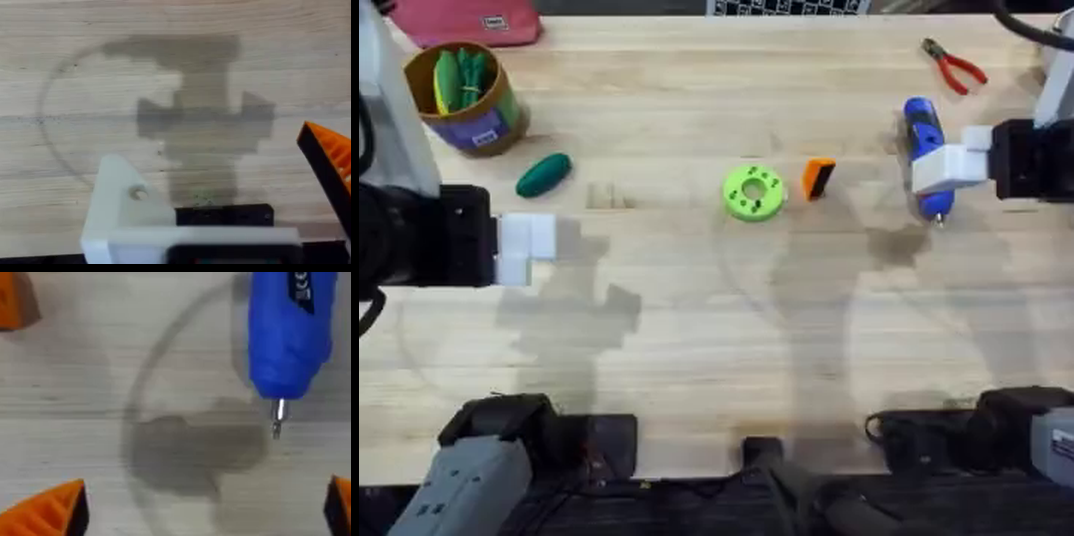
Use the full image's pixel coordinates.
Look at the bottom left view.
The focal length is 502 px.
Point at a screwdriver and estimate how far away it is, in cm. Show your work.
Location: (294, 307)
Endpoints: (248, 327), (331, 334)
Size in pixels = √((331 - 248)² + (334 - 327)²) = 83 px
True size ≈ 4.6 cm
Distance from the camera = focal length × true size / size in pixels = 502 × 4.6 / 83 = 27.8 cm
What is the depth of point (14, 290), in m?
0.30
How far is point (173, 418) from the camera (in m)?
0.33
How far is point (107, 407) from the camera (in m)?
0.33
